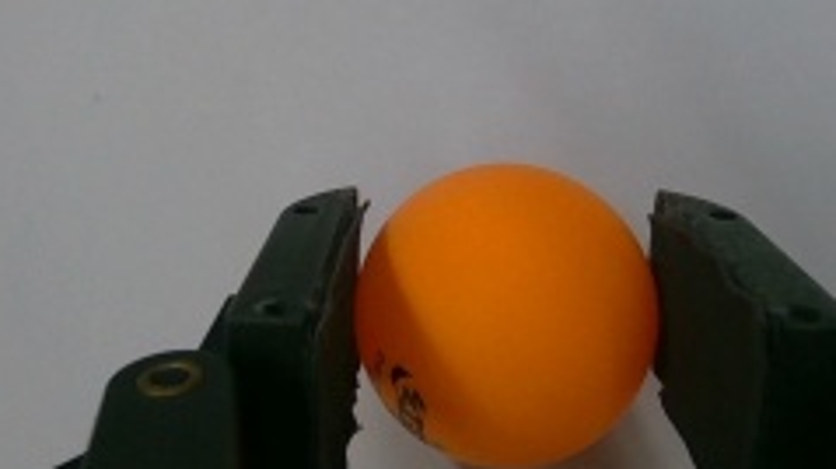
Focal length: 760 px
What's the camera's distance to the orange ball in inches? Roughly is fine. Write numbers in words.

Three inches

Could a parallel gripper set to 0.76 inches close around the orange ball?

No

